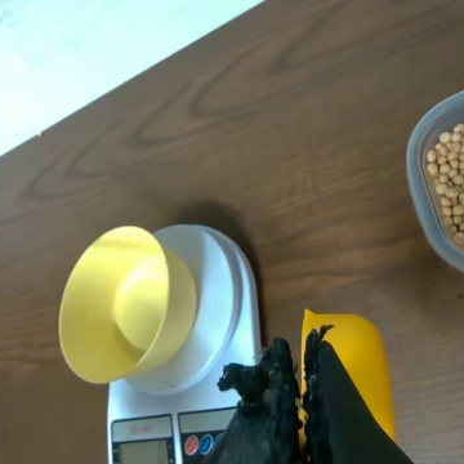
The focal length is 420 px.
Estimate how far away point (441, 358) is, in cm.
27.6
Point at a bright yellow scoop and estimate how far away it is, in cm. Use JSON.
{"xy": [129, 297], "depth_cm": 36.9}
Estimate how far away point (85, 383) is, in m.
0.415
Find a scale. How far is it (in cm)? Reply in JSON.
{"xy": [169, 406], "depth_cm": 33.5}
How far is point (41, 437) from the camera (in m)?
0.419
